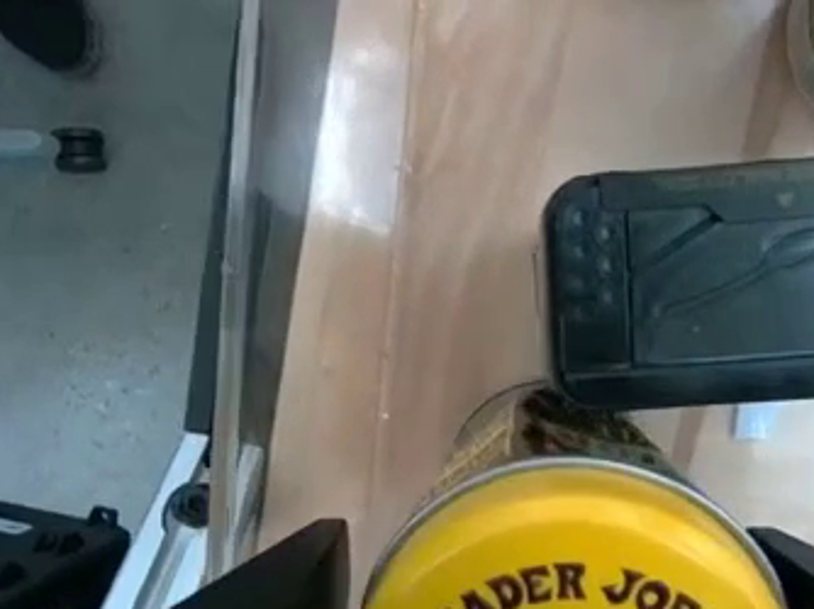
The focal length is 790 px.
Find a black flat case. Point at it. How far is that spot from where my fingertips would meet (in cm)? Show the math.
Where the fingertips would meet: pixel (550, 558), depth ~ 10.9 cm
Black flat case: pixel (766, 274), depth ~ 10.0 cm
Ahead = object depth - fingertip depth = 10.0 - 10.9 = -0.9 cm
Right of the fingertips ~ 2.6 cm
Down from the fingertips ~ -3.7 cm
Distance = sqrt(ahead**2 + right**2 + down**2) = sqrt((-0.9)**2 + 2.6**2 + (-3.7)**2) = 4.6 cm
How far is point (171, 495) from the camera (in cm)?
19.0
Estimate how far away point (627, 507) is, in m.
0.077
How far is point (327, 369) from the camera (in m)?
0.194
